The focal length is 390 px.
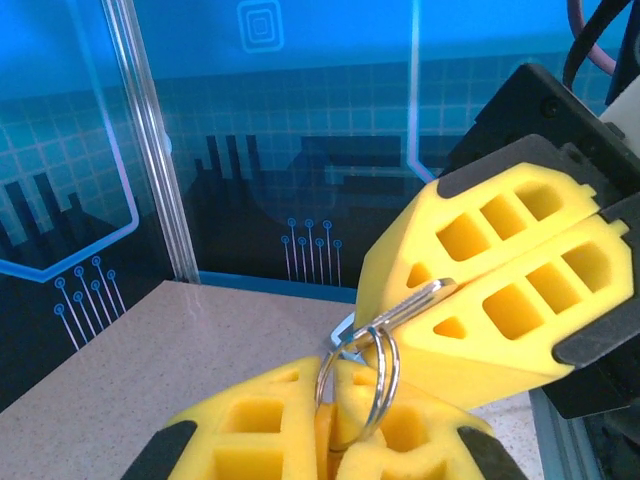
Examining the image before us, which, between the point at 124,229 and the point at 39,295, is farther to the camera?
the point at 124,229

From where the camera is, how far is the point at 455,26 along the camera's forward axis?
0.54 meters

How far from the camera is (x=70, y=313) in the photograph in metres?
0.64

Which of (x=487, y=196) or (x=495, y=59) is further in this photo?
(x=495, y=59)

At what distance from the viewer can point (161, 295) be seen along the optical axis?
2.617ft

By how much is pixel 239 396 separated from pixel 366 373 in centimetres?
2.6

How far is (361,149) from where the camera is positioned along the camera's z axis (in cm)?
65.6

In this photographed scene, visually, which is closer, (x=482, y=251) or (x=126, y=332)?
(x=482, y=251)

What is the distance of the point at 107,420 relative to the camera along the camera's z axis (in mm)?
521

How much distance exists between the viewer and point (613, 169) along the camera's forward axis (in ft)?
0.34

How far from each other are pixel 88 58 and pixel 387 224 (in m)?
0.58

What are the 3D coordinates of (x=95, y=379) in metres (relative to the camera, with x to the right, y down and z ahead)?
(-0.345, 0.215, 0.593)

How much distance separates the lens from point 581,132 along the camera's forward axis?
4.25 inches

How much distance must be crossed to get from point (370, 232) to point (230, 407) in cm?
66.0

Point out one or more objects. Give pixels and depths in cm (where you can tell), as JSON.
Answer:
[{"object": "flat silver key", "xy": [425, 300], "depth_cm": 7.7}, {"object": "keyring", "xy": [361, 385]}]

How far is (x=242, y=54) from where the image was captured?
64.7 centimetres

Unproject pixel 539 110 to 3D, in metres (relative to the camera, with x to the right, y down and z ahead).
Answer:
(0.066, -0.039, 0.116)

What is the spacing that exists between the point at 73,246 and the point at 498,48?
71.9cm
